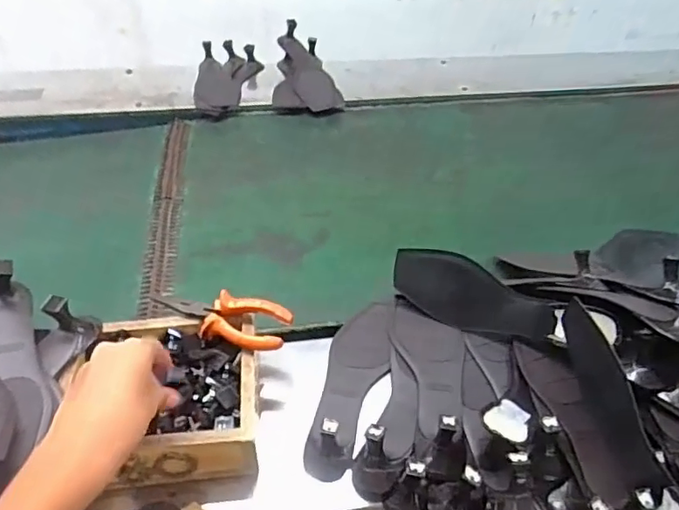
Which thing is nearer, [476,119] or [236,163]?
[236,163]

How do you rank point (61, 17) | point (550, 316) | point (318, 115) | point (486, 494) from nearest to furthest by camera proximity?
point (486, 494), point (550, 316), point (318, 115), point (61, 17)

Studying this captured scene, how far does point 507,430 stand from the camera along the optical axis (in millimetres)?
486

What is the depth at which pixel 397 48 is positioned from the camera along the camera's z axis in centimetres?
208.8

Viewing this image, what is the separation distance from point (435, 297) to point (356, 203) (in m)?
0.270

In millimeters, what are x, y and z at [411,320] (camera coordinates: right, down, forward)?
(84, 76, 641)

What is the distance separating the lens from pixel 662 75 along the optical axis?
4.130 feet

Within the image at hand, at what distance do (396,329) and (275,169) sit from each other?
0.409 meters

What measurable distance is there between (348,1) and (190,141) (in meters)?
1.430

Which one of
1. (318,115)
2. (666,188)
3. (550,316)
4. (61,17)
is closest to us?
(550,316)

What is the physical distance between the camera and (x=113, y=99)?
1.042m

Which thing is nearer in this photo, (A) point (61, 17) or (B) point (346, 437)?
(B) point (346, 437)

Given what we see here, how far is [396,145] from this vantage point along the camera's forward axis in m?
0.986

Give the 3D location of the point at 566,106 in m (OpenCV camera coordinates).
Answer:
(0.461, -0.302, 1.108)

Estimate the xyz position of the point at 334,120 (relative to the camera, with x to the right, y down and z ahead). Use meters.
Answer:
(-0.009, -0.258, 1.049)

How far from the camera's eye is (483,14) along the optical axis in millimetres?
2056

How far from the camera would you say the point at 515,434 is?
48.0 cm

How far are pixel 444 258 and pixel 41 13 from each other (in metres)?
1.972

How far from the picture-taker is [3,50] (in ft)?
6.226

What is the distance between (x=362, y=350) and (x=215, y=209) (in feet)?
1.190

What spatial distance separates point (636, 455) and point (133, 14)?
7.001ft

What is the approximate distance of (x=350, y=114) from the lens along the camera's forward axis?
3.506 feet

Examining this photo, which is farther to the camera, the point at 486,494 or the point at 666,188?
the point at 666,188
